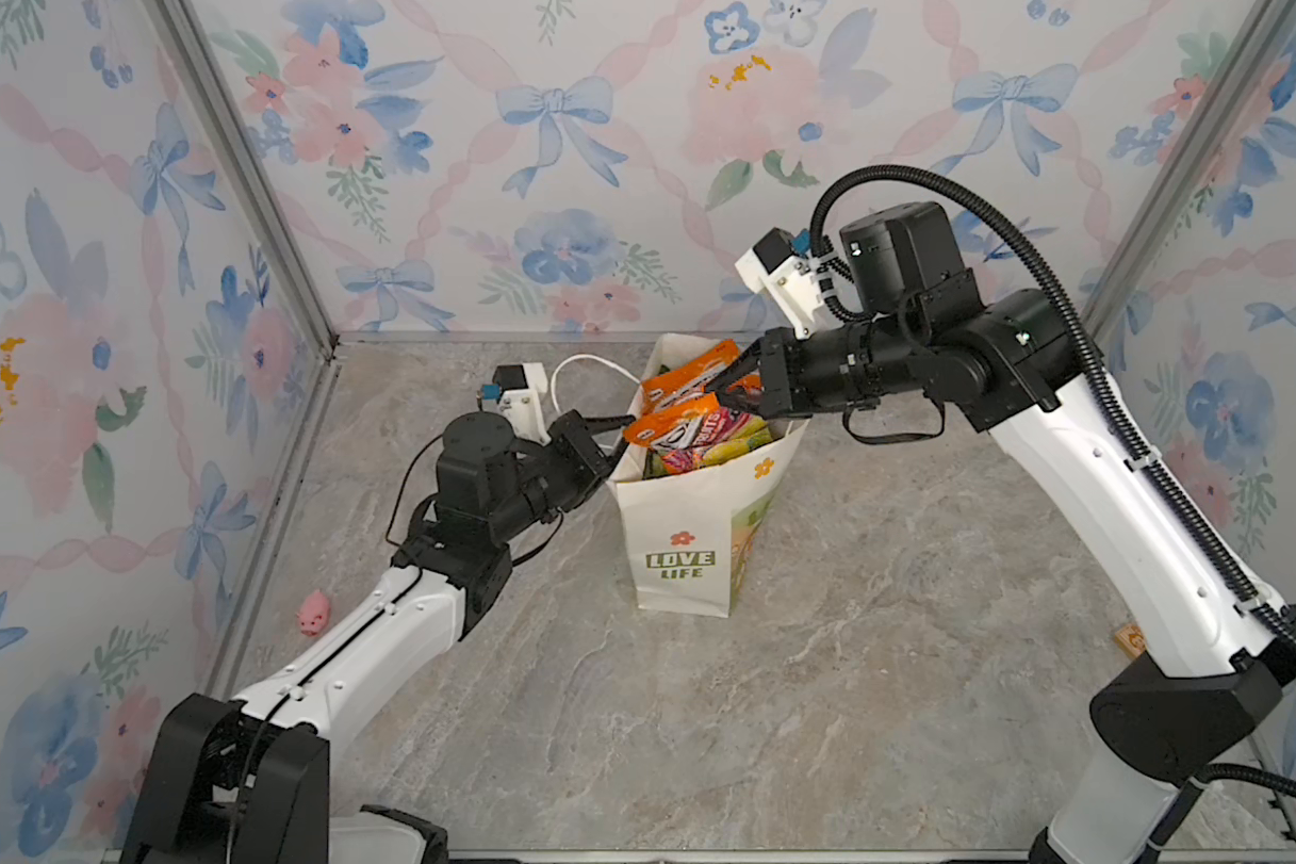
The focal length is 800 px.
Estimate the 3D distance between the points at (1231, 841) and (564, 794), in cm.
67.1
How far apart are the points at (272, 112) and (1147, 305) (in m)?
1.19
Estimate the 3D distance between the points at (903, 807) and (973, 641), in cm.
21.1
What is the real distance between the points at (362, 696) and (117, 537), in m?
0.45
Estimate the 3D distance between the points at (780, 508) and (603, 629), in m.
0.28
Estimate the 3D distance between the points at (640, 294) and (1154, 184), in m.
0.71
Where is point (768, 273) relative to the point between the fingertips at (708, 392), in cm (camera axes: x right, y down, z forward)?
4.3, -9.1, -5.5
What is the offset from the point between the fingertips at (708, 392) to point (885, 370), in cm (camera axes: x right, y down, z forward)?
11.6, -1.2, -11.7
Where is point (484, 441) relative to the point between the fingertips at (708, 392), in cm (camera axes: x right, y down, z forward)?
-18.3, 4.0, -3.4
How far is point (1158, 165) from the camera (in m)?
1.03
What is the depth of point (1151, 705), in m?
0.47
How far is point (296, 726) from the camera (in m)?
0.45
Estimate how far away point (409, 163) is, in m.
1.04
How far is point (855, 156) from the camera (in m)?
1.04
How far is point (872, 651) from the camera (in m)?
0.92
